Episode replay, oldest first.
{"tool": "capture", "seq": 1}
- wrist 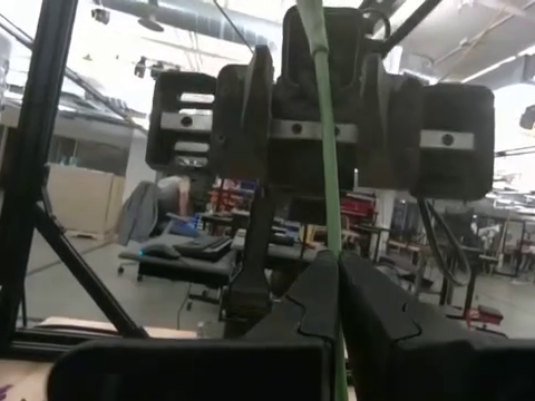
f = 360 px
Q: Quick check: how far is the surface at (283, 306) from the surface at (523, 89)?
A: 4496mm
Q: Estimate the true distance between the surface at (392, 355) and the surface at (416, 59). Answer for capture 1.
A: 4368mm
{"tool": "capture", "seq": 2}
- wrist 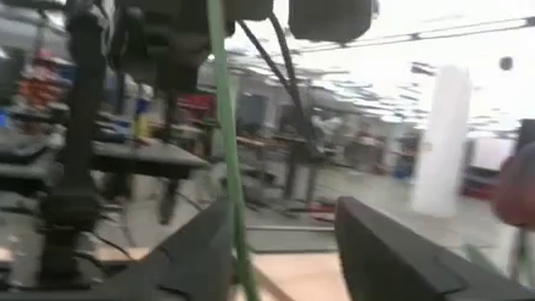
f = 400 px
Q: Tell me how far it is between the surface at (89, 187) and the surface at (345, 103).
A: 4830mm
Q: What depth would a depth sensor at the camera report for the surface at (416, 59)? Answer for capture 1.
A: 3801mm
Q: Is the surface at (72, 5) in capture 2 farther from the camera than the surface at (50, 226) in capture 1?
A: no
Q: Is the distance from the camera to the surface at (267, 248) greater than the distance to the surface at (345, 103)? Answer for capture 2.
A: no
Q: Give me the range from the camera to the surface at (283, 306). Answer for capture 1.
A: 70mm
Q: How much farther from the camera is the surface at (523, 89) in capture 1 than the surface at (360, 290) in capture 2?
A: 3407mm
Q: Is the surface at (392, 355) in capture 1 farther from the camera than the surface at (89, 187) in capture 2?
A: no
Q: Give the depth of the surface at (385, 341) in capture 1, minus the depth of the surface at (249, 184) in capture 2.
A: -5042mm
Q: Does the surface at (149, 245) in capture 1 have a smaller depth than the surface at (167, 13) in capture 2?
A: no
